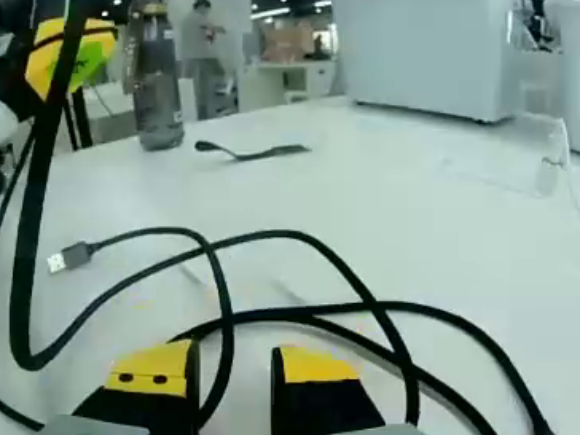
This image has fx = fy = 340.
If you measured from the camera, would the point at (270, 10) or the point at (26, 373) be closer?
the point at (26, 373)
I'm trying to figure out if the point at (491, 85) or the point at (489, 292) is closer to the camera. Which?
the point at (489, 292)
What's the camera depth reading for the point at (101, 418)?
61mm
